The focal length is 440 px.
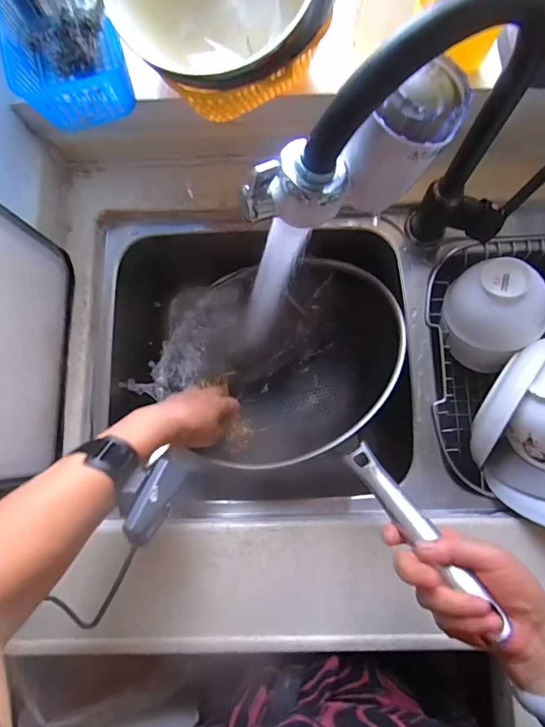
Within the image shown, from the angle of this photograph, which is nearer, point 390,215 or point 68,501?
point 68,501

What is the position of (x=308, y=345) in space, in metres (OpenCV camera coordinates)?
(0.054, -0.028, 0.640)

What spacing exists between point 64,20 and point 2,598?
0.565 m

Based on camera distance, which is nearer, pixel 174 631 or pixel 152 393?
pixel 174 631

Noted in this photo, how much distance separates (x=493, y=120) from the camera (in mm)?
350

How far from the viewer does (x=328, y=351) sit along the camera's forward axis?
0.641 m

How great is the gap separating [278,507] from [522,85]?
467 mm

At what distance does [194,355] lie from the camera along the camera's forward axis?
617 mm

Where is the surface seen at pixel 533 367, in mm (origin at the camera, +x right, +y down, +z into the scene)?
(284, 4, 466)

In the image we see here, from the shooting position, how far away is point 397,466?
1.746 feet

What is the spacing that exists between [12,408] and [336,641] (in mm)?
418

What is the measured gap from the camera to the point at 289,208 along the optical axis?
29.9 centimetres

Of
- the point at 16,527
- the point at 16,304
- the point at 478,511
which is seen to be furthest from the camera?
the point at 478,511

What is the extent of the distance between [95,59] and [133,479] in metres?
0.455

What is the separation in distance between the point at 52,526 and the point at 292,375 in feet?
1.277

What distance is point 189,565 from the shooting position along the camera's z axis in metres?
0.496

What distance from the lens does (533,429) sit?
453mm

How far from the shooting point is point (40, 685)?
0.524m

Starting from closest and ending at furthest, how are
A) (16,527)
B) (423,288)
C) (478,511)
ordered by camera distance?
(16,527) < (478,511) < (423,288)

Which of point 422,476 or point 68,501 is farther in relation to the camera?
point 422,476

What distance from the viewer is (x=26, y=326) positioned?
46.6 centimetres

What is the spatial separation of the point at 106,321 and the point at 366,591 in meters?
0.450

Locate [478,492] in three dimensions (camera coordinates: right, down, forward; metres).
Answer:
(0.245, 0.152, 0.517)
